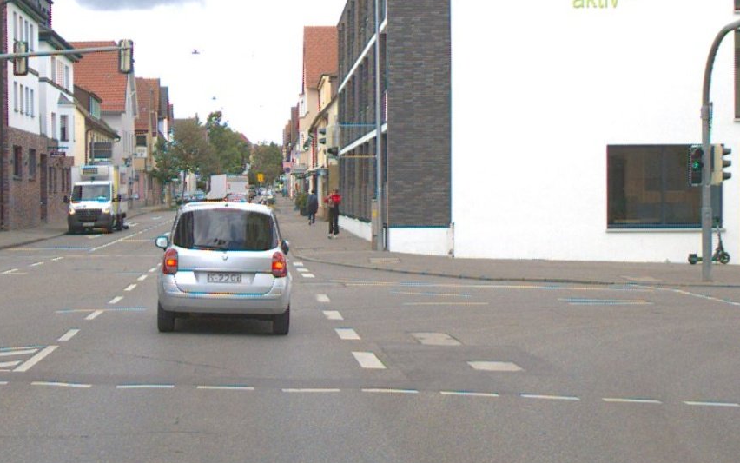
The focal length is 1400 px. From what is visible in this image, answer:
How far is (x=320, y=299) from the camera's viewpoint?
77.5 ft

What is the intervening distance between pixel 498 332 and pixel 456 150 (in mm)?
21213

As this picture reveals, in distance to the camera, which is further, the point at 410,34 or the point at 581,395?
the point at 410,34

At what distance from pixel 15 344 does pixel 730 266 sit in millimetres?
25081

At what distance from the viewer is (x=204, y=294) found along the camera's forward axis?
1646 centimetres

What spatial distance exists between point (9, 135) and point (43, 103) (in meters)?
12.2

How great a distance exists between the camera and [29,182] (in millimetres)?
64955

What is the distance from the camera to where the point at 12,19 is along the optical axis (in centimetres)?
6117

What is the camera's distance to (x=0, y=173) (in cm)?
6002

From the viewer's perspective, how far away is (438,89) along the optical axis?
3960 centimetres

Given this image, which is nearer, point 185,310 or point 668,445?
point 668,445

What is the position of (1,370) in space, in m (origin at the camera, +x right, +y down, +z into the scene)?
(-3.47, 1.25, 13.04)

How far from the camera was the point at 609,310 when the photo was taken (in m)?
22.2

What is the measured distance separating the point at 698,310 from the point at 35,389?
13.3 meters

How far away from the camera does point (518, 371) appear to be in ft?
46.3

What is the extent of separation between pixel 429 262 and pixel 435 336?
58.7 ft

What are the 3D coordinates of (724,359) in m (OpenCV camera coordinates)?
(3.96, 1.36, 16.01)

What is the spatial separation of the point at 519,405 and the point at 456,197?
92.1 ft

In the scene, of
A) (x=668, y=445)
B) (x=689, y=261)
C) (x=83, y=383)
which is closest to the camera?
(x=668, y=445)

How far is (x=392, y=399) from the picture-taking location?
11506mm

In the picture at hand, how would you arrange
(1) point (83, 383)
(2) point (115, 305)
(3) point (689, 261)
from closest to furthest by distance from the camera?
(1) point (83, 383) < (2) point (115, 305) < (3) point (689, 261)

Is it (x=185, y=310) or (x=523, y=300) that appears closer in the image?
(x=185, y=310)

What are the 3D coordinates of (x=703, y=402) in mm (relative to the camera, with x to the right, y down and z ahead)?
(2861, 1398, 12319)
